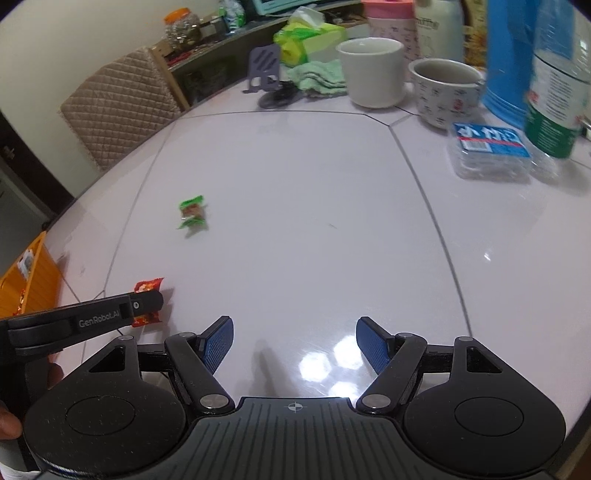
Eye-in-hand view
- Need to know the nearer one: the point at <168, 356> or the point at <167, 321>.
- The point at <168, 356>.
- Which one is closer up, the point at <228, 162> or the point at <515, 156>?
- The point at <515, 156>.
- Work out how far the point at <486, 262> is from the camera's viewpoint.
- 182 mm.
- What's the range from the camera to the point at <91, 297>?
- 285 mm.
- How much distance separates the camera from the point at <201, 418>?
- 51 mm.
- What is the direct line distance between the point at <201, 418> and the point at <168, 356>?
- 36 mm.
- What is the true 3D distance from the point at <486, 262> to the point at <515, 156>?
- 116 mm.
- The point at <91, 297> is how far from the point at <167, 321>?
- 155 mm.
